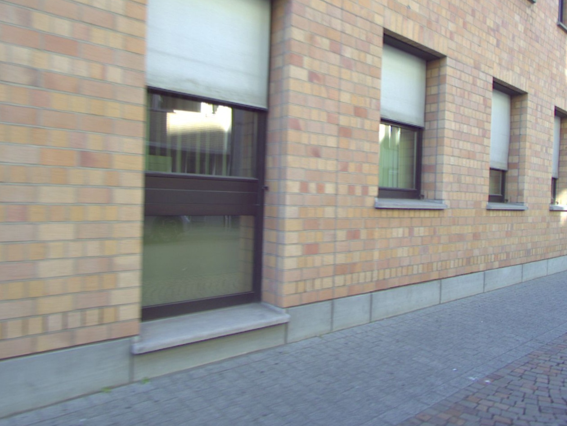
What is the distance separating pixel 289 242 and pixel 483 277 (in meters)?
4.34

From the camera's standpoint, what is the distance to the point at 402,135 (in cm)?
690

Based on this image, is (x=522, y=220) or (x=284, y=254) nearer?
(x=284, y=254)

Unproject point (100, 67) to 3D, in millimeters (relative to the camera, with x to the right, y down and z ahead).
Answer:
(-1355, -1035, 3291)

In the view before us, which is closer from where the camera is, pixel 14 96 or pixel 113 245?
pixel 14 96

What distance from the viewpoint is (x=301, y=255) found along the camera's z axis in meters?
4.69

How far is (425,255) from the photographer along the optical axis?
6212 mm

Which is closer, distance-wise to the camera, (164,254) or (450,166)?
(164,254)

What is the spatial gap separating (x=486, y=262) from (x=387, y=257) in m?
2.73

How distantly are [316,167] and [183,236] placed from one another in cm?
154

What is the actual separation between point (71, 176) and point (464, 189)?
5.66 m

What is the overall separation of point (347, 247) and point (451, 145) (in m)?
2.60

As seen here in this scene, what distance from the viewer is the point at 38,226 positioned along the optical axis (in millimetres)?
3054

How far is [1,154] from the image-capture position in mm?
2893

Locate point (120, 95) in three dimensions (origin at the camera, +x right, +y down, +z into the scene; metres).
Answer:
(-1.24, -0.86, 3.39)

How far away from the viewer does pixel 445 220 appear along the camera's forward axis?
650 centimetres

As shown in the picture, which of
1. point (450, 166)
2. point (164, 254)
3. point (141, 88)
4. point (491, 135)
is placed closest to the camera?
point (141, 88)

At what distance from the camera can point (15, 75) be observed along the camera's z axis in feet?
9.57

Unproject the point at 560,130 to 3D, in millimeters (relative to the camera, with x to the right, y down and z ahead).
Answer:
(6483, -1862, 10434)

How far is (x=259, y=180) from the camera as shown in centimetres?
471

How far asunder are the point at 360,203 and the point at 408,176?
1969mm

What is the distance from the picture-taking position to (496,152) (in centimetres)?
817

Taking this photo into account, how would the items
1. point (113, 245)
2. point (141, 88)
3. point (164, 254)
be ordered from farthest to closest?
1. point (164, 254)
2. point (141, 88)
3. point (113, 245)
